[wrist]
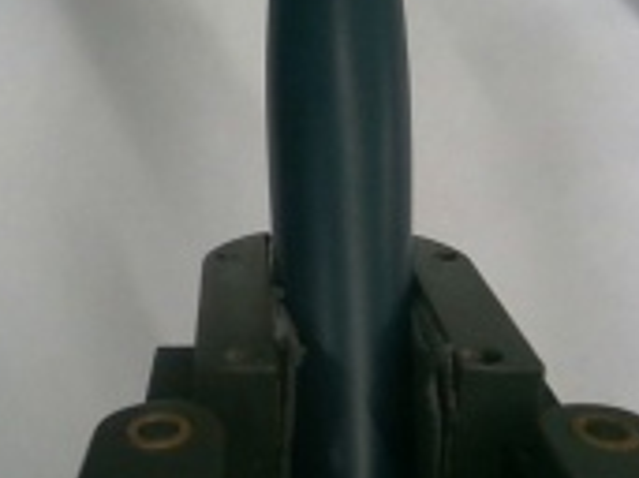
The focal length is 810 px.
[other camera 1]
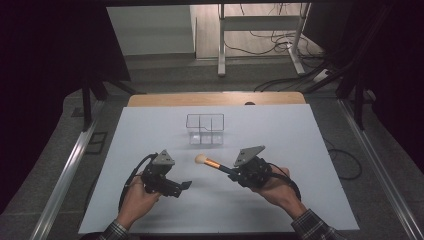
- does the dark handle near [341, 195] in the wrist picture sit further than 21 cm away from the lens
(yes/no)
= No
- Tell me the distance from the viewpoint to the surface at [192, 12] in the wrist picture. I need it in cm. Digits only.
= 22.7
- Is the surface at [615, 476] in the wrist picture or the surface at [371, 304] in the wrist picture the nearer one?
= surface at [615, 476] in the wrist picture
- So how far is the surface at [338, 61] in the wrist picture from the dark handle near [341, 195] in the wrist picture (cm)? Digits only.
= 1.5
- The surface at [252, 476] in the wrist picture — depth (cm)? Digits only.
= 7.7
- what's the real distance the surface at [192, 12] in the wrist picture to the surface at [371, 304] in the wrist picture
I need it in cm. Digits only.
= 16.1
